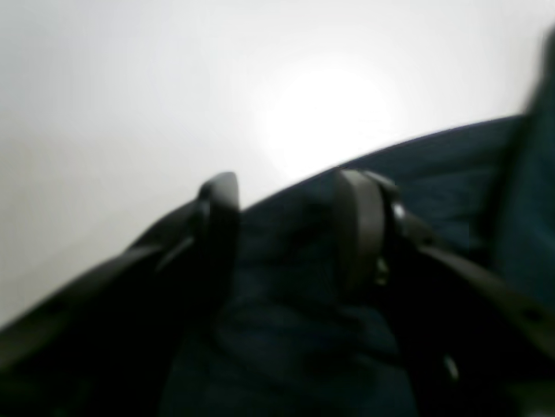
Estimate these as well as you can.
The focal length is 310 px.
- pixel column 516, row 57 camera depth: 15.7 centimetres
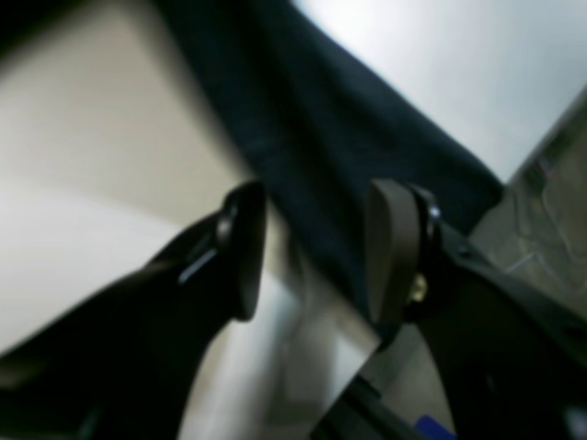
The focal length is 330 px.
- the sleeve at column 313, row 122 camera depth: 17.1 centimetres
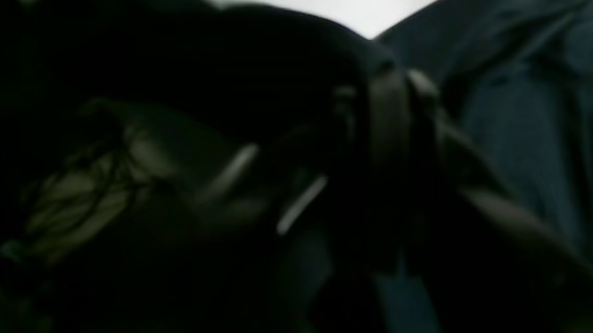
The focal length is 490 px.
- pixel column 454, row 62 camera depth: 27.4 centimetres
